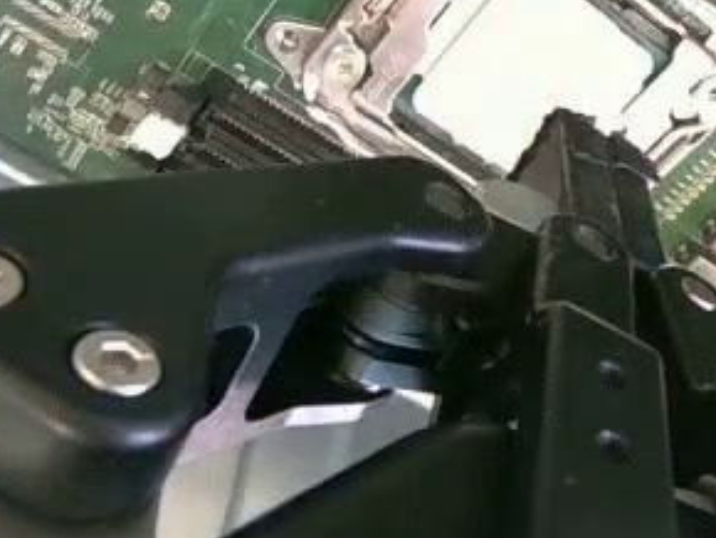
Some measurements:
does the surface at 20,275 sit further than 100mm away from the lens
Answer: Nope
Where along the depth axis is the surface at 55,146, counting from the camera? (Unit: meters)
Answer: Roughly 0.245m
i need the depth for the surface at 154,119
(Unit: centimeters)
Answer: Roughly 21.8cm
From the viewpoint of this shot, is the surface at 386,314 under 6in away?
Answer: Yep
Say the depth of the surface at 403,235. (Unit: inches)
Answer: Roughly 4.0in
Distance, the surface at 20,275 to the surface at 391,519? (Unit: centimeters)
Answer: Roughly 3.3cm
